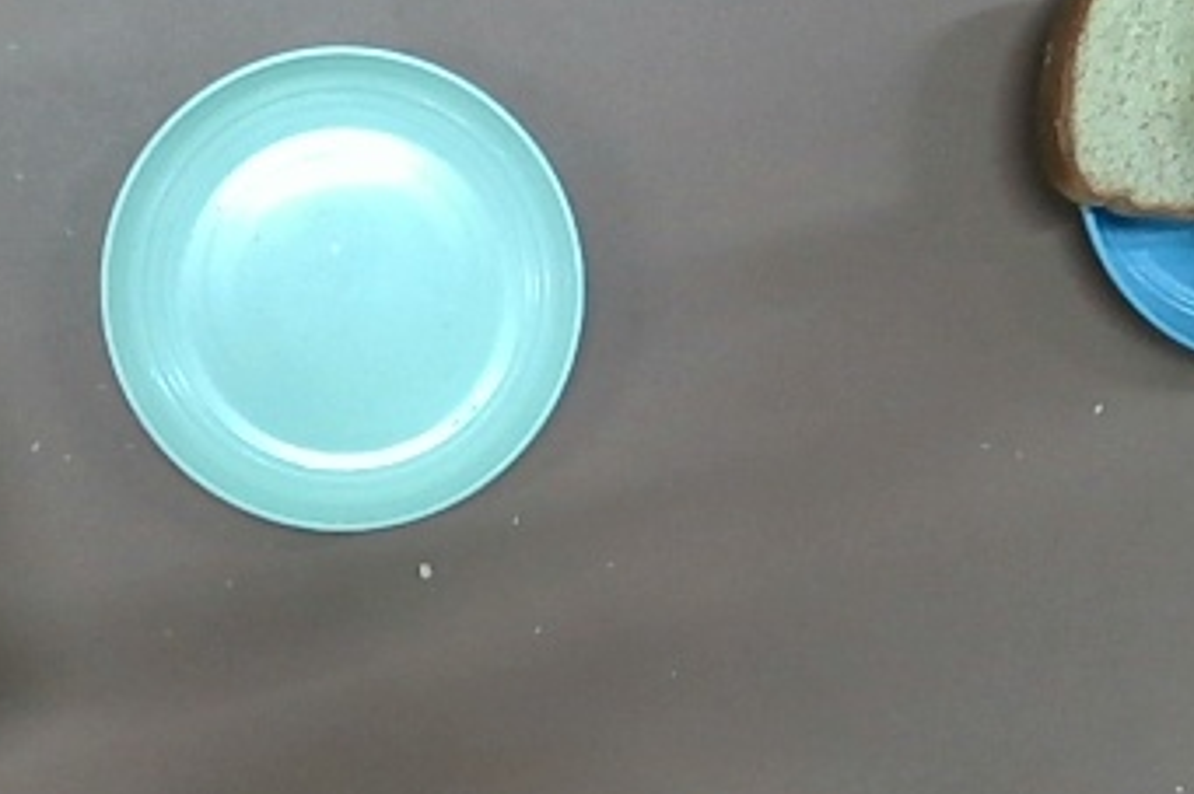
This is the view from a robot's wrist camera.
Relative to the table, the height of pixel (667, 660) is 0 centimetres.
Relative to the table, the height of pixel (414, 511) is 2 centimetres.
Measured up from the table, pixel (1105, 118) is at 5 centimetres.
